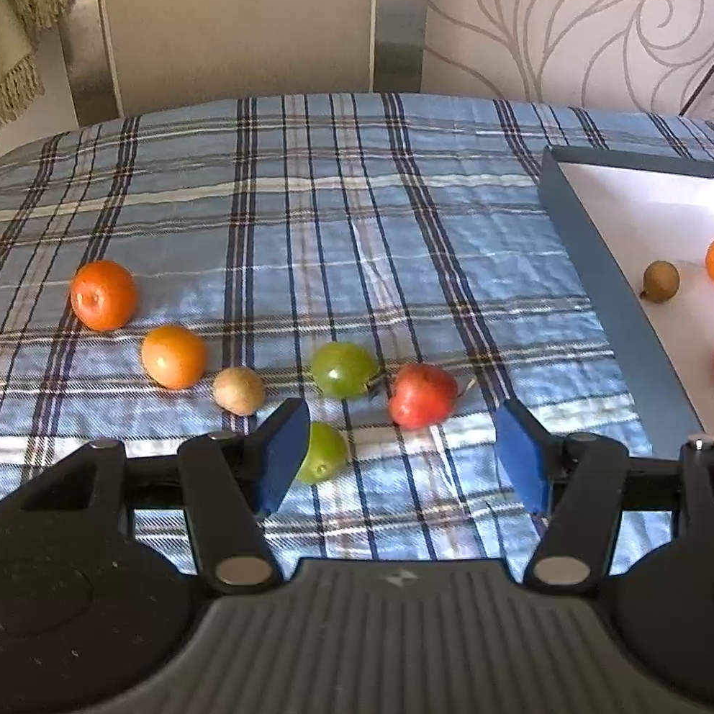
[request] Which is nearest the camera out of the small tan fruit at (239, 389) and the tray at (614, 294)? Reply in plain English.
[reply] Of the two, the small tan fruit at (239, 389) and the tray at (614, 294), the one nearest the camera is the small tan fruit.
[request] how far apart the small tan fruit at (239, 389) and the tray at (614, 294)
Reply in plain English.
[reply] A straight line from the small tan fruit at (239, 389) to the tray at (614, 294) would be 19.6 centimetres long.
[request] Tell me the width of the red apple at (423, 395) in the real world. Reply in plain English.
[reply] The width of the red apple at (423, 395) is 3.0 centimetres.
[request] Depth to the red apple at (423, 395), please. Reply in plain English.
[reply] The camera is separated from the red apple at (423, 395) by 22.7 centimetres.
